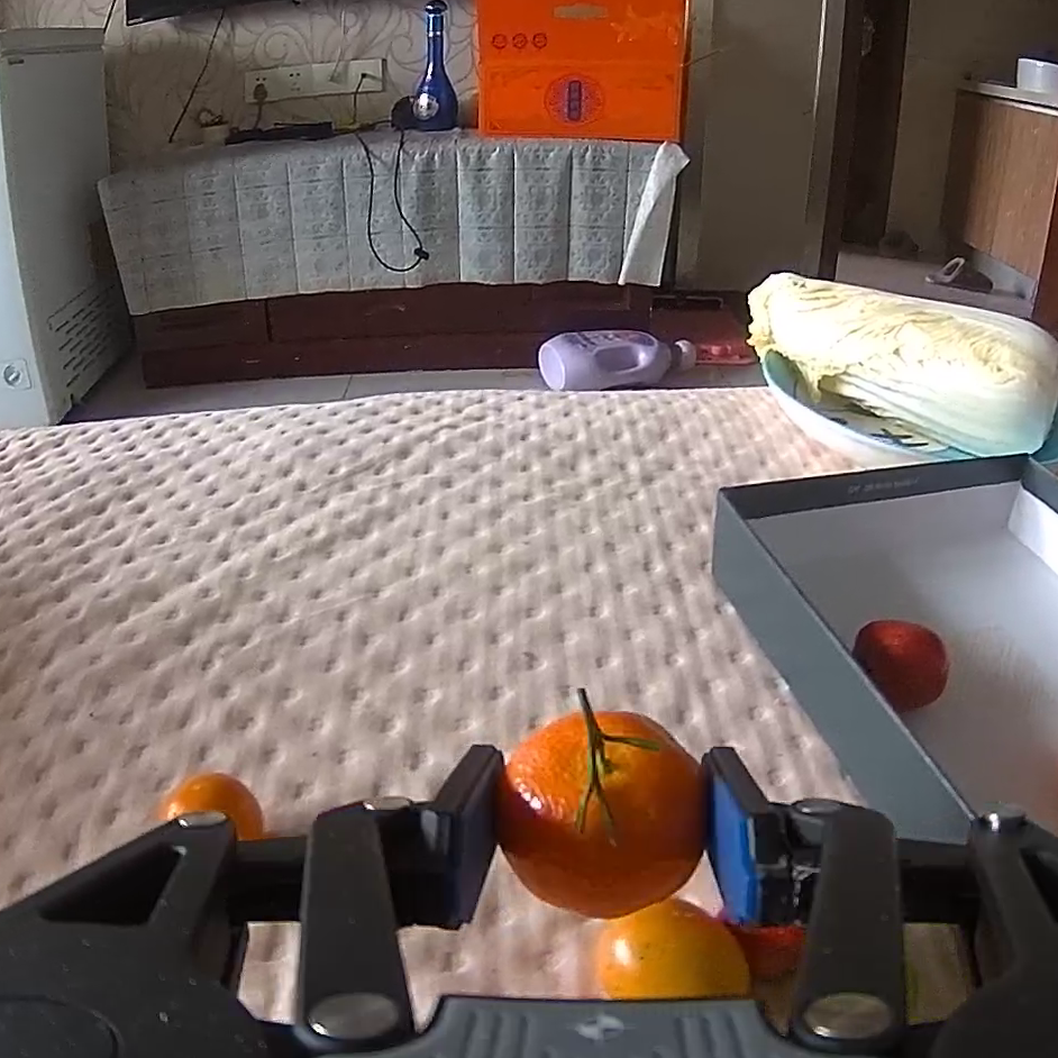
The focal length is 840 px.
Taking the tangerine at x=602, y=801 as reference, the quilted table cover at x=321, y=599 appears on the left side in the photo.
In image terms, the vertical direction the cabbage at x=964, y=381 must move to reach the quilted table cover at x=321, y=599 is down.
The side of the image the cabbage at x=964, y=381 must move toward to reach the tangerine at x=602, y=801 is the left.
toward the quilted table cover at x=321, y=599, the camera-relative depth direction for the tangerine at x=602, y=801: farther
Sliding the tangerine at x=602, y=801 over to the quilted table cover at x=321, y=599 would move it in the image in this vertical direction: up.
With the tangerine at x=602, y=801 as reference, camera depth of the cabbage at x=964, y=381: farther.
